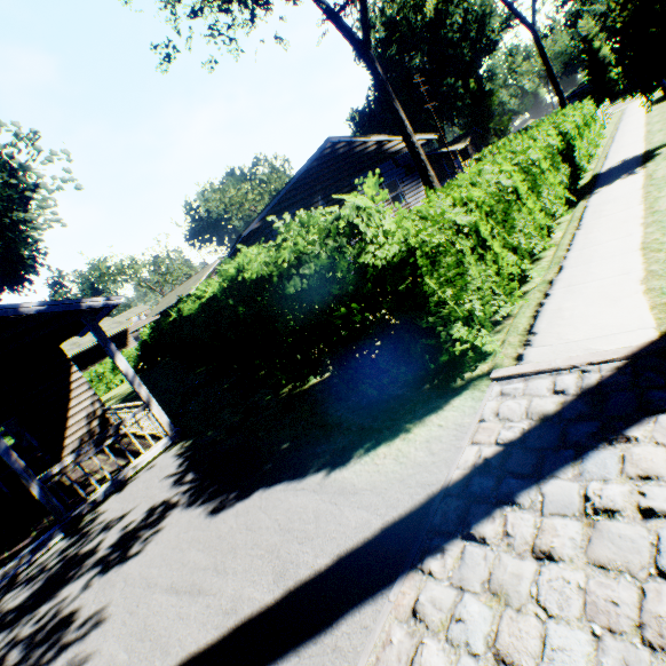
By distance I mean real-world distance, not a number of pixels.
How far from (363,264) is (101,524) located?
22.3 ft

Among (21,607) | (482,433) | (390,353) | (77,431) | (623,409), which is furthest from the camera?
(77,431)

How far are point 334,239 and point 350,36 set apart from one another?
1660 centimetres

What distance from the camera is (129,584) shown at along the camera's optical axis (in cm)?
481

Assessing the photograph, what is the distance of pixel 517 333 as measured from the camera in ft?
16.9

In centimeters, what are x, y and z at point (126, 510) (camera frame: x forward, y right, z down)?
(696, -379, 326)

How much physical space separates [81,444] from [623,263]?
584 inches

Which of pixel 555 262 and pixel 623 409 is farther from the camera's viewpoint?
pixel 555 262

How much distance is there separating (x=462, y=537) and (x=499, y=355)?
2421 mm

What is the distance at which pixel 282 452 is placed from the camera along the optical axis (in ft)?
19.2

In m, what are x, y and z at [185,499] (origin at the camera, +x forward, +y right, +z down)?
(6.12, -2.38, 2.69)

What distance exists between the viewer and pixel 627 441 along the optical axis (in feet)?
9.40

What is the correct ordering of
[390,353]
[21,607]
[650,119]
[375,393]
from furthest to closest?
[650,119]
[21,607]
[375,393]
[390,353]

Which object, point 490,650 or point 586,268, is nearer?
point 490,650

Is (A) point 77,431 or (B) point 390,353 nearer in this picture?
(B) point 390,353

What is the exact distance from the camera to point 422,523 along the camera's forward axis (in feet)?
10.8

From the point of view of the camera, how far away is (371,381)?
17.0ft

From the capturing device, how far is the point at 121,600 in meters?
4.59

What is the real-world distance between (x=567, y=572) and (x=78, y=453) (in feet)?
29.2

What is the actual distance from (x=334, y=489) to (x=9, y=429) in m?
21.4

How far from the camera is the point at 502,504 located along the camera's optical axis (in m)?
3.00

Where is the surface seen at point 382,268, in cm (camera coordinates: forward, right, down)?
(448, 62, -80)

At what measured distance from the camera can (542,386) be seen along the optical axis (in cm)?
400
